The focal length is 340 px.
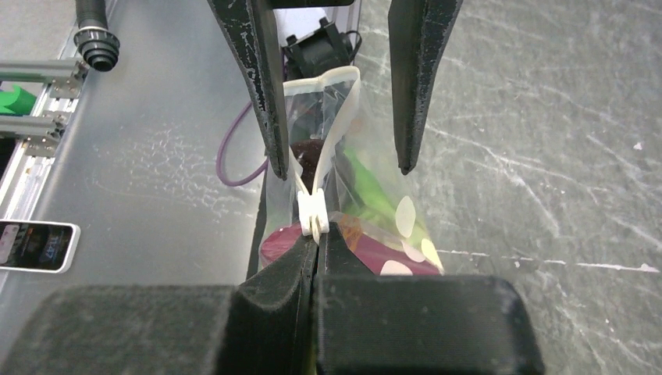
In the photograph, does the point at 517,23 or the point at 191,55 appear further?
the point at 191,55

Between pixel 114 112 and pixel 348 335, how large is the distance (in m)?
0.718

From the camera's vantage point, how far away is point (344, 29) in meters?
0.612

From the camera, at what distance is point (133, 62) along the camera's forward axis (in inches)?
25.17

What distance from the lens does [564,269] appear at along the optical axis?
1.482 feet

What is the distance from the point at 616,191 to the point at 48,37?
3.476ft

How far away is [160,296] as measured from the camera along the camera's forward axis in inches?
1.29

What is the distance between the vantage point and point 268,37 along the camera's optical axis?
0.381ft

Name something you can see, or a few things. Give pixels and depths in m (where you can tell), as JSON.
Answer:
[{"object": "phone", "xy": [35, 246], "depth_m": 0.525}, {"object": "bag", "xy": [367, 195]}]

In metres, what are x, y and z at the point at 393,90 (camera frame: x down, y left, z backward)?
(-0.041, -0.025, -0.147)

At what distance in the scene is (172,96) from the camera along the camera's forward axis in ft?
1.978

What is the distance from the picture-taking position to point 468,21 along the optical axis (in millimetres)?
594

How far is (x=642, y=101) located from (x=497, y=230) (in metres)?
0.313

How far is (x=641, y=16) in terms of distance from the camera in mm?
562

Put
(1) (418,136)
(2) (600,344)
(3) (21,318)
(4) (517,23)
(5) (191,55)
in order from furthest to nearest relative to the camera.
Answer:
(5) (191,55) → (4) (517,23) → (3) (21,318) → (2) (600,344) → (1) (418,136)

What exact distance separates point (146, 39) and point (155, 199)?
337 millimetres

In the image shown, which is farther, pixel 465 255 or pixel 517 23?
pixel 517 23

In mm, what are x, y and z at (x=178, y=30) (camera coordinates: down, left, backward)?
(-303, 308, -653)
